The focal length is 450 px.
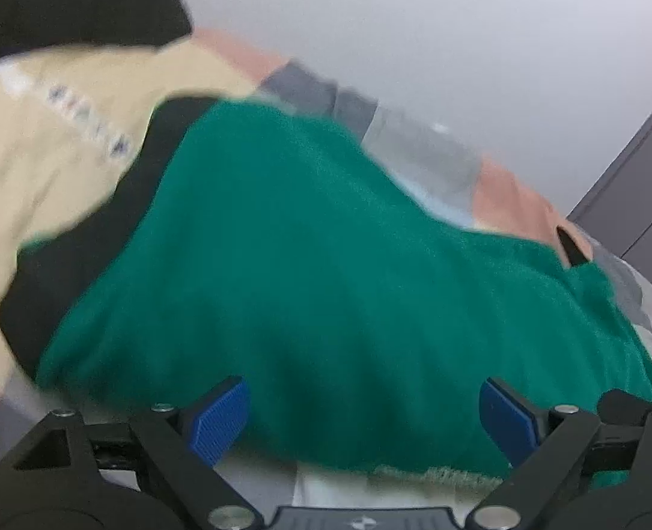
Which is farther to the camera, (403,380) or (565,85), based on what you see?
(565,85)

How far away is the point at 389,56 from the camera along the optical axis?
4.848 feet

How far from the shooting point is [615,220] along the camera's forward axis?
60.76 inches

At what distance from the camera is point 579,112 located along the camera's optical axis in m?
1.501

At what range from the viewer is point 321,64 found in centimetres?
152.3

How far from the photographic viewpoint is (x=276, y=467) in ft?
0.706

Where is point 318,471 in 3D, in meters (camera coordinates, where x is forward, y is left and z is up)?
(0.220, 0.006, -0.109)

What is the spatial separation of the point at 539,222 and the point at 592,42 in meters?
1.252

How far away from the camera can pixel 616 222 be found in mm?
1534

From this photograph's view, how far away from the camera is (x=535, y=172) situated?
1696mm

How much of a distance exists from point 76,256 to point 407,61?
1542mm

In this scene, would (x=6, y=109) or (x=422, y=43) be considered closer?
(x=6, y=109)

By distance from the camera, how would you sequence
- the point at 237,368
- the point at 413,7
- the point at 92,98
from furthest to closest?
the point at 413,7 → the point at 92,98 → the point at 237,368

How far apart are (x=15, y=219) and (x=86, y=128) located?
124mm

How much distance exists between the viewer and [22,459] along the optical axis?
0.068 m

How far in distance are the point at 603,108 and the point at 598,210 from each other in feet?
1.454

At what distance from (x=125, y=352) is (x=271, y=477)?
0.329ft

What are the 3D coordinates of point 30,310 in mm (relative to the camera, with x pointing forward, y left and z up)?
(161, 126, -18)

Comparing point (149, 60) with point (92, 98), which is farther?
point (149, 60)

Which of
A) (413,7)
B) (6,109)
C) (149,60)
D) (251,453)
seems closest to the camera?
(251,453)

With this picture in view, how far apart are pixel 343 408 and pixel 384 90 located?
1.557 m

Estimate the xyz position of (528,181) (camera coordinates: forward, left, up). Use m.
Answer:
(1.724, -0.841, 0.354)

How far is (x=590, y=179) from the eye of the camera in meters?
1.670
